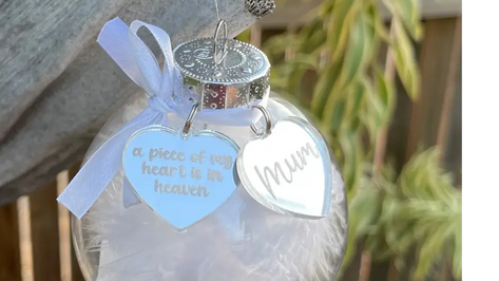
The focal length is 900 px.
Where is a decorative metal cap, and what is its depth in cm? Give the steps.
Pixel: (224, 73)
Edges: (175, 58), (269, 86)
Size in the image = sqrt((269 - 175)**2 + (86 - 58)**2) = 98 px
Actual size ~ 2.8 cm
Distance from the camera = focal length * actual size / size in the image = 900 * 2.8 / 98 = 25.7 cm
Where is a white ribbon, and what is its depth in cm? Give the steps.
Pixel: (153, 115)
Edges: (81, 217), (170, 39)
Size in the image = sqrt((170 - 81)**2 + (217 - 39)**2) = 199 px
Actual size ~ 5.8 cm
Distance from the camera = focal length * actual size / size in the image = 900 * 5.8 / 199 = 26.2 cm
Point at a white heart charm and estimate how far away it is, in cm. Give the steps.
Pixel: (289, 169)
Edges: (264, 136), (325, 216)
Size in the image = sqrt((325 - 264)**2 + (216 - 136)**2) = 101 px
Actual size ~ 2.8 cm
Distance from the camera = focal length * actual size / size in the image = 900 * 2.8 / 101 = 25.0 cm
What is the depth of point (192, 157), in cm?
25.3
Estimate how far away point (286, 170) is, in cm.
25.5
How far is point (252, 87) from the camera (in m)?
0.258
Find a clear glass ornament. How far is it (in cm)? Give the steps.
Pixel: (210, 263)
Edges: (81, 265), (341, 263)
Size in the image = sqrt((341 - 81)**2 + (265 - 263)**2) = 260 px
Actual size ~ 7.7 cm
Distance from the camera = focal length * actual size / size in the image = 900 * 7.7 / 260 = 26.7 cm
